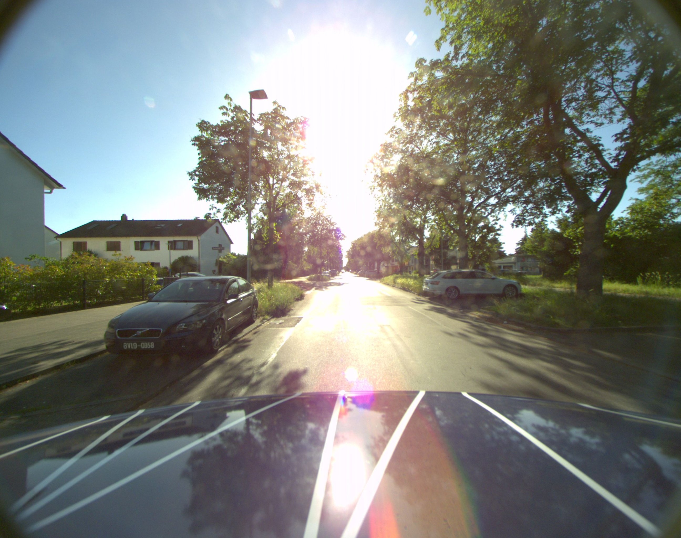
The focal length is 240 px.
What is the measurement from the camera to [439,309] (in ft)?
34.0

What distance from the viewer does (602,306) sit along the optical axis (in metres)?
6.88

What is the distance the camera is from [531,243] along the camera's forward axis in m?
33.2

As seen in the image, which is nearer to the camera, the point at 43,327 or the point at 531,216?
the point at 43,327

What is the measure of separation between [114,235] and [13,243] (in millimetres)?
22715

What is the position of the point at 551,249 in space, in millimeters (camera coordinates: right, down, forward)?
(16412, -1723, 18694)

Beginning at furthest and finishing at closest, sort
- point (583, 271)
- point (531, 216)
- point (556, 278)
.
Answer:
1. point (556, 278)
2. point (531, 216)
3. point (583, 271)

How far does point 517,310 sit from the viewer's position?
26.3 ft

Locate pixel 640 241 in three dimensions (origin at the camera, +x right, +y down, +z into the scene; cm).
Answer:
(1632, -165, 1306)

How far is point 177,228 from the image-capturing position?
32180mm

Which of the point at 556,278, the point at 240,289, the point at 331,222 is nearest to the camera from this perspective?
the point at 240,289

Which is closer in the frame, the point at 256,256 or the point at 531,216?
the point at 531,216

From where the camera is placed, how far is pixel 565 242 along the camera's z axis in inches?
696

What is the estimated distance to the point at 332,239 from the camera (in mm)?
43876

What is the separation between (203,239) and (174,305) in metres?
30.0

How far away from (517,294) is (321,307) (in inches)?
380

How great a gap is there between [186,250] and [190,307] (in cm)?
3105

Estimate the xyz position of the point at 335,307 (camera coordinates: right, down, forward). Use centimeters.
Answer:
(-27, 156, 1048)

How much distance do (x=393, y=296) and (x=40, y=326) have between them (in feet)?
47.1

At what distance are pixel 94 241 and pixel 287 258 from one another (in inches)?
967

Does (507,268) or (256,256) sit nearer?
(256,256)

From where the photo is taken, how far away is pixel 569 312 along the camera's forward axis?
6603 mm

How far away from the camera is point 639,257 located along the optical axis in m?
13.5
